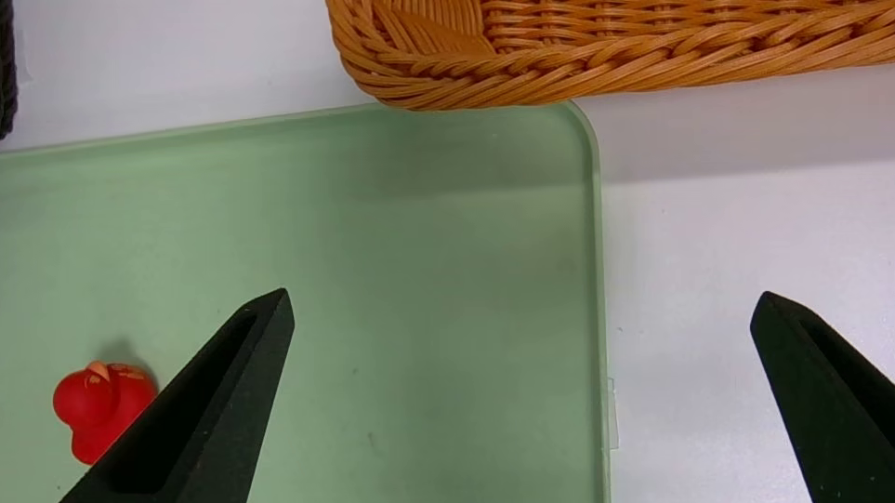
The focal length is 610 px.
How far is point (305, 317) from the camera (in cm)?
29.8
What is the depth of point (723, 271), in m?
0.259
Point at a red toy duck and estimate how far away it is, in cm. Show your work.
Position in the image: (96, 407)
Opposite edges: (70, 429), (130, 365)
Span in pixels = √((130 - 70)² + (429 - 365)²) = 88 px
Physical span ≈ 3.9 cm
Depth = focal length × physical span / span in pixels = 610 × 3.9 / 88 = 27.0 cm
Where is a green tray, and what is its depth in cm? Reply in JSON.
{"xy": [426, 280], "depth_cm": 28.6}
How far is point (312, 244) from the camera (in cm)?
29.9
